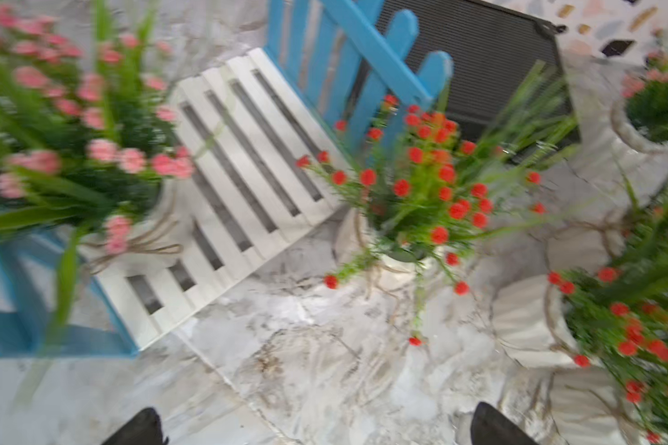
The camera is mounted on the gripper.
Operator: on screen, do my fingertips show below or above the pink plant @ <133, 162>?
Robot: Below.
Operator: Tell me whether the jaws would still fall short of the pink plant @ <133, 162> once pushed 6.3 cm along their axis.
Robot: Yep.
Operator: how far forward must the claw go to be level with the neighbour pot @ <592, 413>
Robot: ~13.7 cm.
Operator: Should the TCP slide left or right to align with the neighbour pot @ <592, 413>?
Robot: Right.
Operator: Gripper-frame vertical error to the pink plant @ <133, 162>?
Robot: 5.4 cm up.
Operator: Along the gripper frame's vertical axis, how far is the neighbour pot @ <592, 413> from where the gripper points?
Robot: 18.7 cm down.
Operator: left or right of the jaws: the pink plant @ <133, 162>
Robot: Left.
